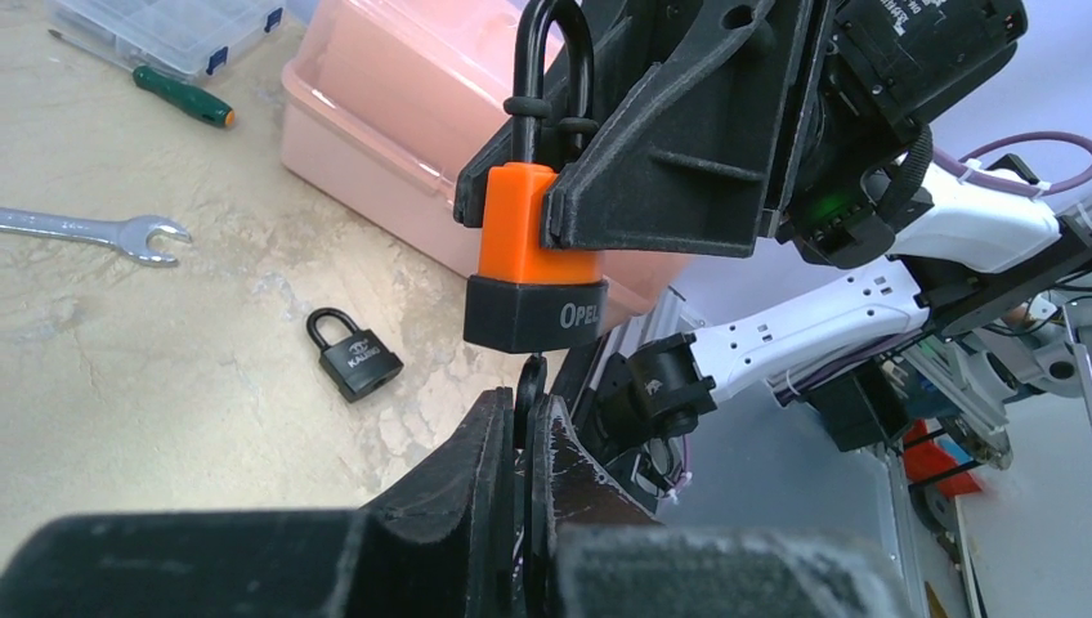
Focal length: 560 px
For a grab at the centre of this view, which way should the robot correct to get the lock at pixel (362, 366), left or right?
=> Left
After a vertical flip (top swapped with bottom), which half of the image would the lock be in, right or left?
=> Left
